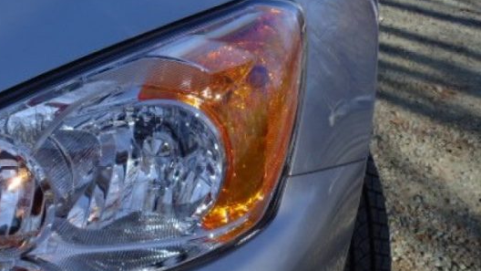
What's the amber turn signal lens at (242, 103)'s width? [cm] 18 centimetres
